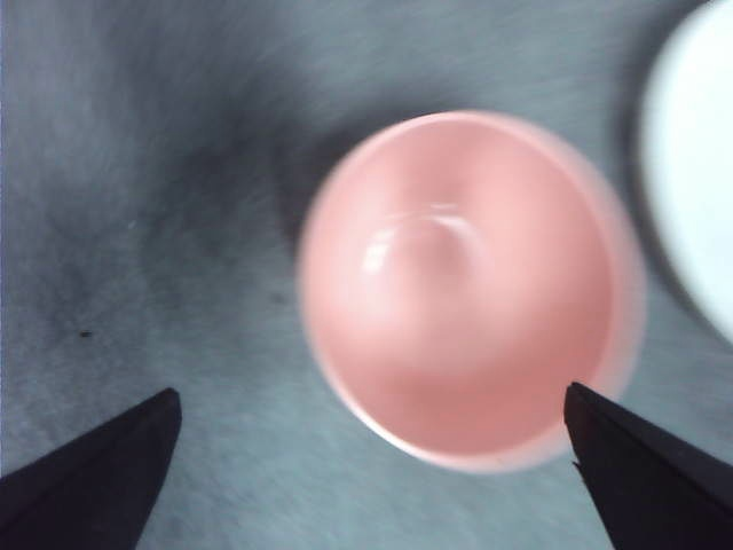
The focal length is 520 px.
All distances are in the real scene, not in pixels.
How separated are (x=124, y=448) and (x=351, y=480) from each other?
0.451ft

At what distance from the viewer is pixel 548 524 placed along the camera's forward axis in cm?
23.6

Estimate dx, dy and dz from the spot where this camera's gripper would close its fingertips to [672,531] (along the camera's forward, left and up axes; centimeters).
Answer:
(-3.9, -4.7, -1.2)

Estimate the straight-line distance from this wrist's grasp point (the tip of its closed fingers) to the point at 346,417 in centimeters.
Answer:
10.4

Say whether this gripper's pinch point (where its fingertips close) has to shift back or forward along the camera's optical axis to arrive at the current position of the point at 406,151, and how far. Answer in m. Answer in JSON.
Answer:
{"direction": "forward", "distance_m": 0.067}

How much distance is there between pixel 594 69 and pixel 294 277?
0.595 ft

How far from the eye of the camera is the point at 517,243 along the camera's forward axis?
8.73 inches

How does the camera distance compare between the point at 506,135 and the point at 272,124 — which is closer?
the point at 506,135

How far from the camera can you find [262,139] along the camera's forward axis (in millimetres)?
223

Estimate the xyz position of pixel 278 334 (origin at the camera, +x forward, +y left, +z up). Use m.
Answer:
(0.219, 0.040, -0.025)

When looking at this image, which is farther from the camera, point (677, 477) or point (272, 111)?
point (272, 111)

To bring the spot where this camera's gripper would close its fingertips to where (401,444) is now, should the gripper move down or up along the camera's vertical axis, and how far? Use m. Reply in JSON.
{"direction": "down", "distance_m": 0.024}

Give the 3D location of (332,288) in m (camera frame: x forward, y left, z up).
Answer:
(0.196, 0.016, -0.005)

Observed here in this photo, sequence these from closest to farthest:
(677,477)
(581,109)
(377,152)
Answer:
(677,477) → (377,152) → (581,109)

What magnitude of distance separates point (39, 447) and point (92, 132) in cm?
12.4

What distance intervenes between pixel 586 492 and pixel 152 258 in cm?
21.8

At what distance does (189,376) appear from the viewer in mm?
210

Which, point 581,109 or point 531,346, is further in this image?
point 581,109

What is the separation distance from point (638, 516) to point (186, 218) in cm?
18.6

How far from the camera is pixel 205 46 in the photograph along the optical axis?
22.2 cm

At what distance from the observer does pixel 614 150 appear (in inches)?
10.18

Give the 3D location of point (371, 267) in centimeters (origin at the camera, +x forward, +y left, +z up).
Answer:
(21.8, 0.1, 0.3)

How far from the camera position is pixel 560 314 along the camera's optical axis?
21.2 cm

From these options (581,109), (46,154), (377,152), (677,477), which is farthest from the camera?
(581,109)

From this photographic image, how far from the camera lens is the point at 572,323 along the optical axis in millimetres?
207

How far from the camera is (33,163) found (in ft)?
0.669

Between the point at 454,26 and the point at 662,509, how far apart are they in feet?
0.734
